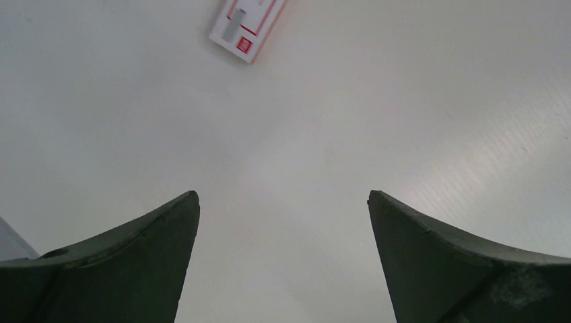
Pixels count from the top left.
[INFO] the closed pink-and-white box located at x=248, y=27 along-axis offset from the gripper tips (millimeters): 140
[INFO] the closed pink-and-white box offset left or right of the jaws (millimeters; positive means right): -28
